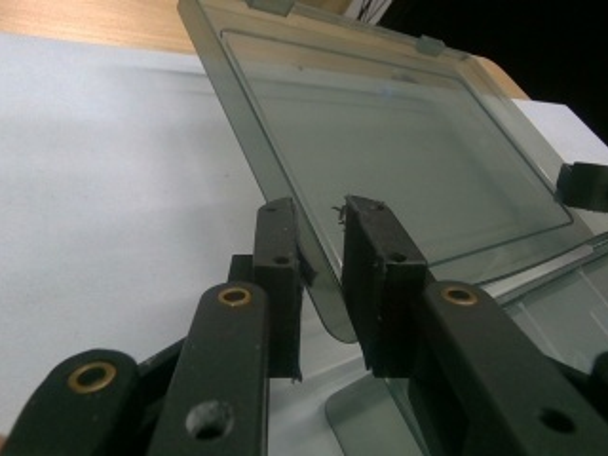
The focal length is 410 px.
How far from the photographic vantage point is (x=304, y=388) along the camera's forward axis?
0.386ft

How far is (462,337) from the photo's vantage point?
0.06 m

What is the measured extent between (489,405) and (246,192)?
112 millimetres

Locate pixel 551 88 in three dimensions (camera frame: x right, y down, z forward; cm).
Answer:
(48.0, -27.2, 82.9)

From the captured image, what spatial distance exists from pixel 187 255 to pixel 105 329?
3.3 cm

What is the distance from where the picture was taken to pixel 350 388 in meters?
0.12

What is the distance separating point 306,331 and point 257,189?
5.7 cm

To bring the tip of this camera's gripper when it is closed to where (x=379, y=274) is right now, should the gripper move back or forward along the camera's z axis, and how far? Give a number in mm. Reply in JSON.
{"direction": "back", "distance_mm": 32}

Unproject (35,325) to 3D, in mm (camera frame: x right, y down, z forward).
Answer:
(-64, 23, 92)

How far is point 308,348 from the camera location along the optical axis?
126 millimetres

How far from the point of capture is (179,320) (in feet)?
0.36

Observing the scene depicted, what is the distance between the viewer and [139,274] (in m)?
0.11

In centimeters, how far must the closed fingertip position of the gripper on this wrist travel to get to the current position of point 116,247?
5.6

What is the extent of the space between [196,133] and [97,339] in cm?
8.7

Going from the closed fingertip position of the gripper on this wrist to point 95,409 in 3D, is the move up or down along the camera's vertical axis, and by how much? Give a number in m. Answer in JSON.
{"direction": "down", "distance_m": 0.017}

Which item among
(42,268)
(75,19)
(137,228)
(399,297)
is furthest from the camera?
(75,19)

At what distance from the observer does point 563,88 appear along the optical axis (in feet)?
2.66

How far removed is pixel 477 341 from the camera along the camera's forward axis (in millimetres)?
63

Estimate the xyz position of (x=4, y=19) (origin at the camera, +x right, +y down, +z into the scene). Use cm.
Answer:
(-12.9, -9.0, 16.7)

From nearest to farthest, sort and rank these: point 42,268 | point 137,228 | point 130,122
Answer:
point 42,268 < point 137,228 < point 130,122

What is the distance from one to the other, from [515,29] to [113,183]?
1021 mm

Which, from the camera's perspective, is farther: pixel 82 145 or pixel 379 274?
pixel 82 145

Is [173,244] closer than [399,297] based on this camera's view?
No

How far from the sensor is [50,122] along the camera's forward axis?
0.414 ft

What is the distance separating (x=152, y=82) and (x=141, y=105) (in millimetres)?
16

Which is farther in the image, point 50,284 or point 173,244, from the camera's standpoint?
point 173,244

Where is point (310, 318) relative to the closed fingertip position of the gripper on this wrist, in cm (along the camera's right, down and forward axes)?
(-0.1, 2.0, 0.9)
